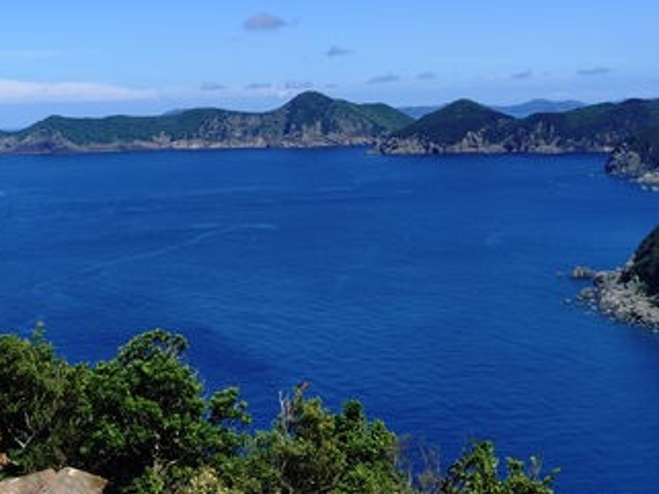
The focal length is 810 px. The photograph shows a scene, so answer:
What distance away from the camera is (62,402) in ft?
75.0

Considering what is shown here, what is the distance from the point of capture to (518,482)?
2170 cm

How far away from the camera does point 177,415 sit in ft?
68.5

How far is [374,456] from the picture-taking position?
94.9 feet

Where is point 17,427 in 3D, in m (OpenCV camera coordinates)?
(-9.15, 5.34, 22.82)

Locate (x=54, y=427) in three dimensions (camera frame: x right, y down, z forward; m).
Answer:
(-7.89, 5.20, 22.45)

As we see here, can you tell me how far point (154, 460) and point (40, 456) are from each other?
3.31 m

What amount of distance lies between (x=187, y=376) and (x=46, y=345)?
5799 mm

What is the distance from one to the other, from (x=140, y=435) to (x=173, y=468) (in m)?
1.25

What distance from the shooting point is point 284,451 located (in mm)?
21180

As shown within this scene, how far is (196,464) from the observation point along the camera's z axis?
20559 mm

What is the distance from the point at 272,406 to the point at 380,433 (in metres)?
36.5

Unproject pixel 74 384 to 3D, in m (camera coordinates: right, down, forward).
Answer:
(-7.53, 4.10, 23.14)

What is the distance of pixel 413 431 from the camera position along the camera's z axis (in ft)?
212

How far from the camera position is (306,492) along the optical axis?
20807mm

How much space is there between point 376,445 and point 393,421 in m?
36.8

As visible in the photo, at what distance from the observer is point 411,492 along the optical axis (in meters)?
27.3
